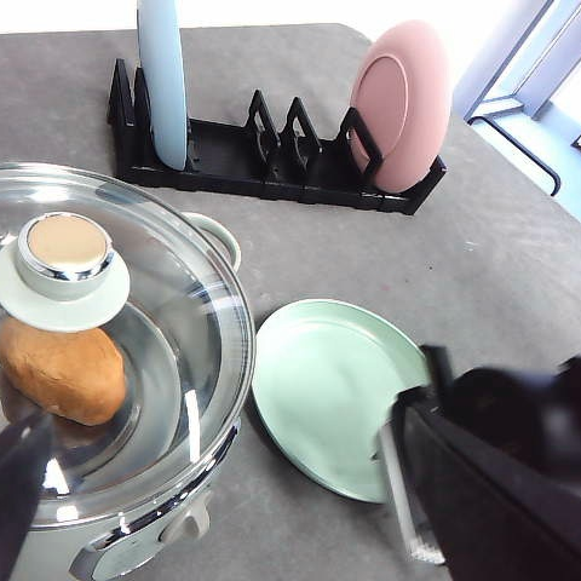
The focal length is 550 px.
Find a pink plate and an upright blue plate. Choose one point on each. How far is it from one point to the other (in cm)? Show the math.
Pink plate: pixel (397, 102), depth ≈ 65.3 cm
Upright blue plate: pixel (161, 84), depth ≈ 50.9 cm
Offset in the image plane ≈ 26.1 cm
Depth offset = 65.3 − 50.9 = 14.4 cm
Distance = √(offset in the image plane² + depth offset²) = √(26.1² + 14.4²) = 29.8 cm
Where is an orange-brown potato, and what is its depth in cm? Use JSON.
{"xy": [63, 369], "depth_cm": 34.2}
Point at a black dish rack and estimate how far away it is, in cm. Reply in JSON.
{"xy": [257, 156], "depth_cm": 70.5}
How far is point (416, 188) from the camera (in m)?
0.725
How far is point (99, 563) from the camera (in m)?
0.290
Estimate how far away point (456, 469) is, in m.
0.102
